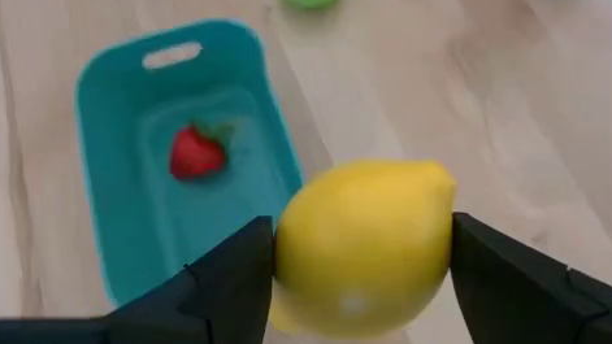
The spot at pixel (283, 161) or the spot at pixel (103, 216), which one's closer?

The spot at pixel (103, 216).

Distance of the spot at pixel (367, 57) from the lens?

Roughly 29.8 cm.

In this picture, how far from the camera is the spot at pixel (450, 164)?

Roughly 27.1 cm.

Checking: how far is the spot at pixel (283, 161) from the spot at pixel (450, 164)?

Roughly 10.8 cm.

